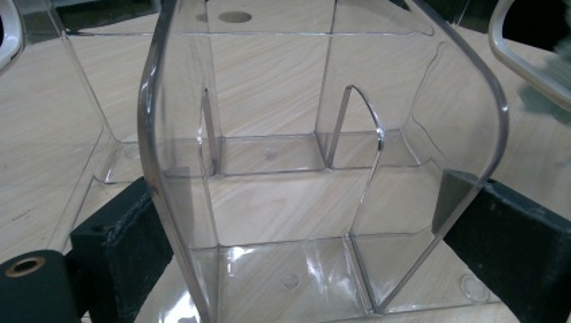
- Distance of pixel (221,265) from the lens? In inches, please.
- 6.5 in
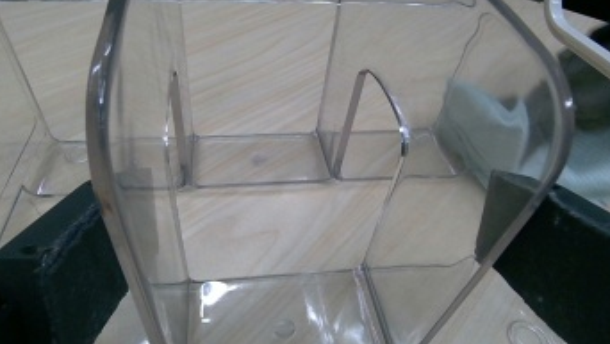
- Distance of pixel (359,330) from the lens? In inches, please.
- 6.4 in
